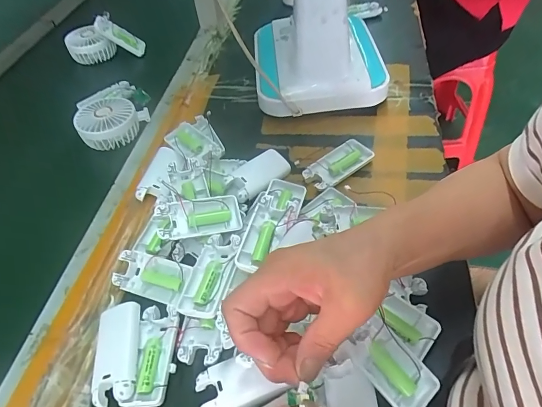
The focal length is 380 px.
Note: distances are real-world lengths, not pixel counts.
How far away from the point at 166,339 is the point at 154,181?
0.212m

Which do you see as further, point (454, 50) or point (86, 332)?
point (454, 50)

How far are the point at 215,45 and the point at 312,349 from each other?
0.677 m

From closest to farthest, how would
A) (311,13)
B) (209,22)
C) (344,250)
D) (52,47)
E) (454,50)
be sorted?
(344,250)
(311,13)
(209,22)
(52,47)
(454,50)

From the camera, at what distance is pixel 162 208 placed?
431 mm

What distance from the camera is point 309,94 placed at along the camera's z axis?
0.557 metres

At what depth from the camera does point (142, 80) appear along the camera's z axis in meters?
0.835

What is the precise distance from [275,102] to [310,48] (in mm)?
87

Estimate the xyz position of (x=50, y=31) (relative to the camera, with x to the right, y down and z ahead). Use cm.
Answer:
(-51.3, -40.0, 89.3)

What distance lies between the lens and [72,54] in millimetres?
750

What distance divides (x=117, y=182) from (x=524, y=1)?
3.898ft

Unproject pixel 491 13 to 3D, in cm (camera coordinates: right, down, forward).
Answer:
(61.0, -52.4, 105.7)

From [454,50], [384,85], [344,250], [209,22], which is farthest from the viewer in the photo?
[454,50]

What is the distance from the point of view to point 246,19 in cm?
88.0

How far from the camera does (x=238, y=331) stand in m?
0.222

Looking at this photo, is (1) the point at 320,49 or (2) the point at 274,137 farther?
(2) the point at 274,137

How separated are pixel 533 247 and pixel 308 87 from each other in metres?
0.394

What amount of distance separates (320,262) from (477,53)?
120.1cm

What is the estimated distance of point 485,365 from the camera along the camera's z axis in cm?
23.4

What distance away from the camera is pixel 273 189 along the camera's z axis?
0.466 metres

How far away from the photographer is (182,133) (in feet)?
1.853

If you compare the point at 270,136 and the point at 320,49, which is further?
the point at 270,136

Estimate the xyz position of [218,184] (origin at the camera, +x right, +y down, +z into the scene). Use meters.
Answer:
(-0.066, -0.025, 0.484)
